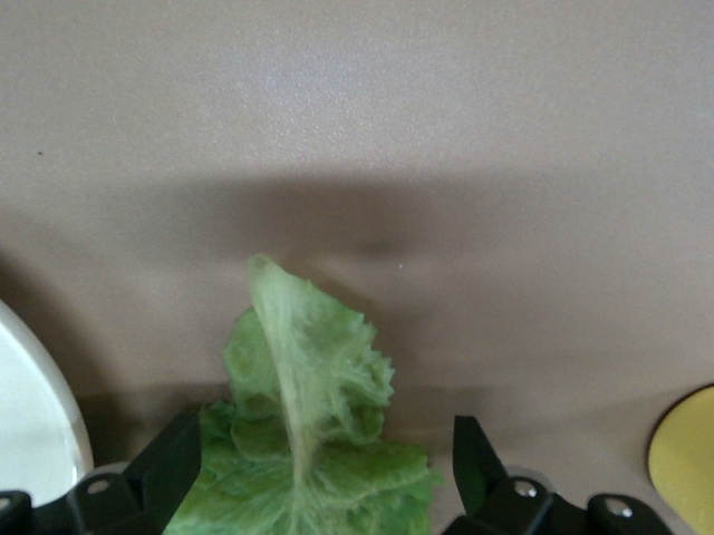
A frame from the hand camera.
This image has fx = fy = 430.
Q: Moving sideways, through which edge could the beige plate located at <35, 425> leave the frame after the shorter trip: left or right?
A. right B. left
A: B
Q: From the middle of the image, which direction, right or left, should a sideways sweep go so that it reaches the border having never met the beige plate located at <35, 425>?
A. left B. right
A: B
